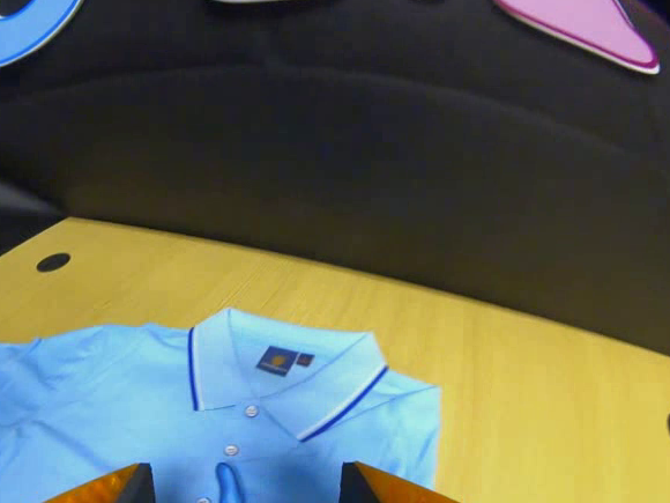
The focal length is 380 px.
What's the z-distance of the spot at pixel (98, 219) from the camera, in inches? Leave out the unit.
20.6
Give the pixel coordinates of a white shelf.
not visible
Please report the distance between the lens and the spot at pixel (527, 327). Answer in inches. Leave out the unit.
15.3
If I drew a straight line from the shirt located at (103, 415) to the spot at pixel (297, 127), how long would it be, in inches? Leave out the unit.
12.8
